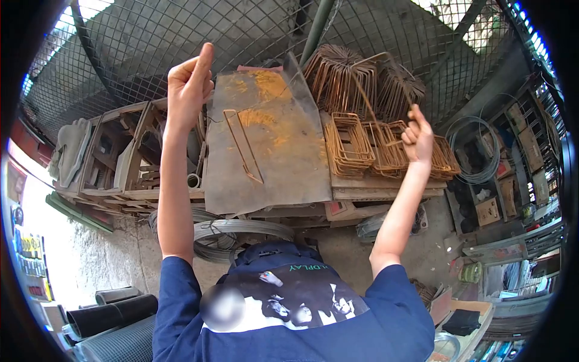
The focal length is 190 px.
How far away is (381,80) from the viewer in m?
0.62

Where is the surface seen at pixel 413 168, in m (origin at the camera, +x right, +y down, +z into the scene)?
(0.263, -0.025, 0.337)

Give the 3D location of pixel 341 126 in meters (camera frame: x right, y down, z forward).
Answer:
(0.183, -0.194, 0.634)

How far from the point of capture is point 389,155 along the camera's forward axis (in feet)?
1.92

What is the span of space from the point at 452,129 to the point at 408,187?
2.02m

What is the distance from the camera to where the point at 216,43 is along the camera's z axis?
0.72 meters

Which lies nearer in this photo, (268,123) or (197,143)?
(268,123)

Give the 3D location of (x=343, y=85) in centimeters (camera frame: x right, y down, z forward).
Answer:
(17.5, -31.6, 54.3)

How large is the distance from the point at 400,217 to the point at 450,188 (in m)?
2.31

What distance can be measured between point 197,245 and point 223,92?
38.35 inches

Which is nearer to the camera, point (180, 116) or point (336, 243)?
point (180, 116)

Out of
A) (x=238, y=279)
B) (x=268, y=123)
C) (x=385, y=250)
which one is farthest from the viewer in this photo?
(x=268, y=123)

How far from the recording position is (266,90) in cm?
66.5

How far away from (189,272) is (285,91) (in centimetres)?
68.6

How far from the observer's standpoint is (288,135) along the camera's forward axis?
1.963 ft

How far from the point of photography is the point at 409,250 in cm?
154.4

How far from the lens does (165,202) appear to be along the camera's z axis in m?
0.24

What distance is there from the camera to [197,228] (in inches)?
31.26

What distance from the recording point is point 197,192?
679mm

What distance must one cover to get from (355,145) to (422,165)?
291 millimetres

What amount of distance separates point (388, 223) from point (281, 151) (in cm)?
36.9

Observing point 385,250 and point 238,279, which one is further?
point 385,250

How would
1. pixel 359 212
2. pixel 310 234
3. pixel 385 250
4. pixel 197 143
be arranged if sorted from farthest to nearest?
1. pixel 310 234
2. pixel 197 143
3. pixel 359 212
4. pixel 385 250
